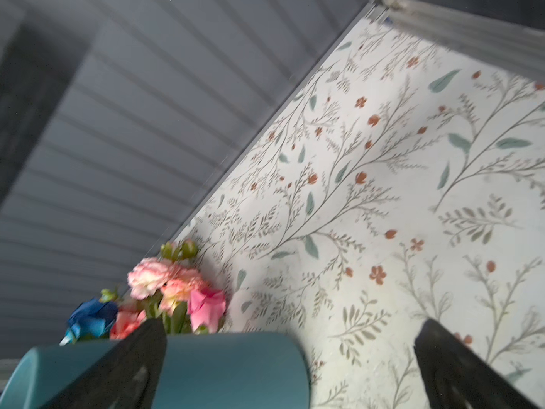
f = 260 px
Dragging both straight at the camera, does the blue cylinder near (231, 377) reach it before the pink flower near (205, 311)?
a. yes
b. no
a
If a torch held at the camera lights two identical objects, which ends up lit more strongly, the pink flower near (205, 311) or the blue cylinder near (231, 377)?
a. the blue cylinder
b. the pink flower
a
